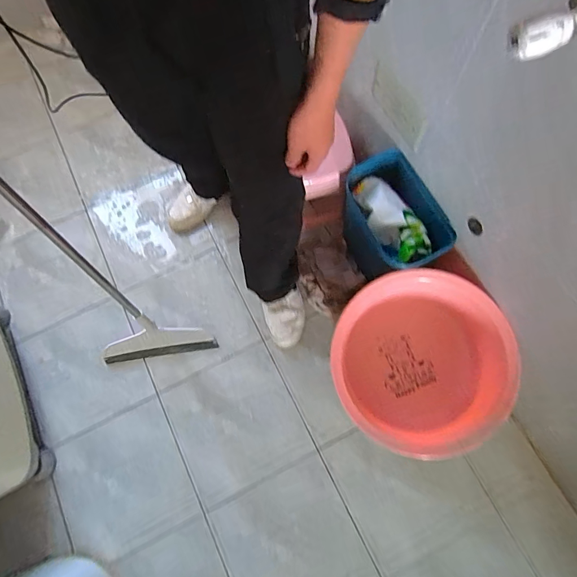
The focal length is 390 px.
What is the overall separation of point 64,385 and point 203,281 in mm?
432

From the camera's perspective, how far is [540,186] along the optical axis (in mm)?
557

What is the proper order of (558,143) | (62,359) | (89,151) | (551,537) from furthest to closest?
(89,151) > (62,359) > (551,537) > (558,143)

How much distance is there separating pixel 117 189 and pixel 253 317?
566mm

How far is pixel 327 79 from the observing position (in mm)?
451

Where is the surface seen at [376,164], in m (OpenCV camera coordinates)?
(0.204, -0.289, 0.894)

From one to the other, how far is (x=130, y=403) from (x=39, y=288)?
1.368ft

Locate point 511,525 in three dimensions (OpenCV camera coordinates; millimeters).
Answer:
(489, 520, 844)

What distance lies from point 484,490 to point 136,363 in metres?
0.881

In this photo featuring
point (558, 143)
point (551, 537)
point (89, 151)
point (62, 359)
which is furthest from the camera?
point (89, 151)

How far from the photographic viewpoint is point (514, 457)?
0.861 metres

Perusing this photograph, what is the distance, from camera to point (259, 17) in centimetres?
40.5

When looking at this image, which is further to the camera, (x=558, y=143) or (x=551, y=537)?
(x=551, y=537)

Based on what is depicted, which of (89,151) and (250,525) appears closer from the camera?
(250,525)

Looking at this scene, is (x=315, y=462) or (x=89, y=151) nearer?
(x=315, y=462)

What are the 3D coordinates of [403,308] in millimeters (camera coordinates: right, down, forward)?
(265, 46, 884)

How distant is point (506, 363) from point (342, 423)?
387 mm

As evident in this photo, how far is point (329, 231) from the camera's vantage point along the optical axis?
3.460ft

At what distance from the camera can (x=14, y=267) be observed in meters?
1.080

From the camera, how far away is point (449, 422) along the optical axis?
2.852ft

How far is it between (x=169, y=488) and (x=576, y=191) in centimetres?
97.0

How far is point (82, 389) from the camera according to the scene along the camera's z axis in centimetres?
96.8

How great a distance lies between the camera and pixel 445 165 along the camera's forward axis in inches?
28.70
